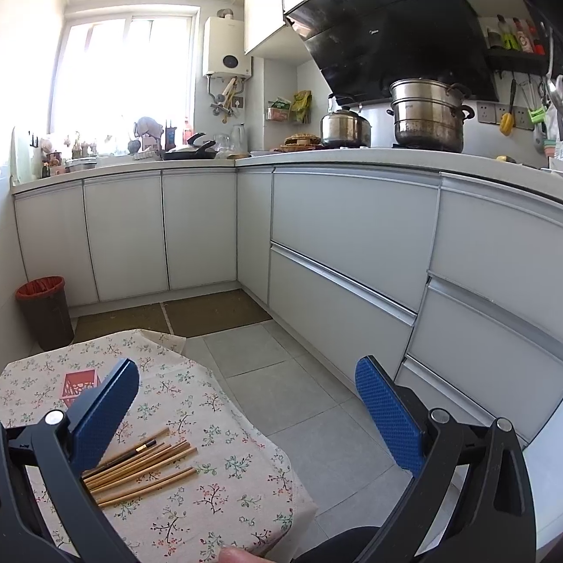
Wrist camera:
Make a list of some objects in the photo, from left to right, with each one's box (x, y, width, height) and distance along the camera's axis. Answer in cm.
1. brown trash can: [16, 276, 58, 75], 90.0 cm
2. brown floor mat: [73, 303, 96, 40], 133.1 cm
3. wooden chopstick: [84, 442, 107, 46], 31.8 cm
4. wooden chopstick: [96, 467, 101, 41], 30.5 cm
5. black frying pan: [163, 133, 54, 28], 131.5 cm
6. brown floor mat: [165, 289, 106, 48], 136.1 cm
7. stainless steel pot: [320, 94, 51, 54], 89.8 cm
8. stainless steel pot: [387, 79, 88, 74], 52.2 cm

